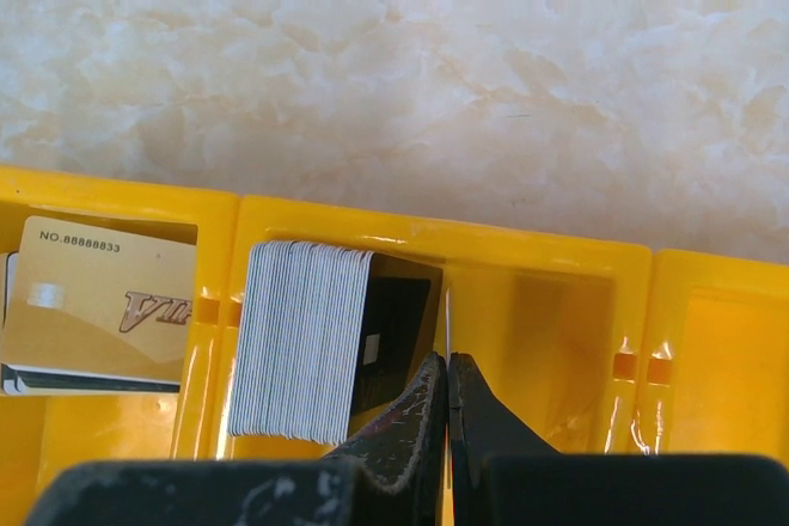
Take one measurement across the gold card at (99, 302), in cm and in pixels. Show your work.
True size ≈ 5.4 cm
Opposite edges: (88, 373), (111, 229)
Size in pixels = √((111 − 88)² + (373 − 229)²) = 146 px
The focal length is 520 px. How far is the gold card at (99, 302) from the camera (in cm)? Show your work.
Depth = focal length × true size / size in pixels = 520 × 5.4 / 146 = 19.2 cm
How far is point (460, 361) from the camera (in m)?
0.133
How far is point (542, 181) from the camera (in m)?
0.221
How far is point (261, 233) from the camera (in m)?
0.148
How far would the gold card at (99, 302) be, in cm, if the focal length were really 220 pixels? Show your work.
Depth = focal length × true size / size in pixels = 220 × 5.4 / 146 = 8.1 cm
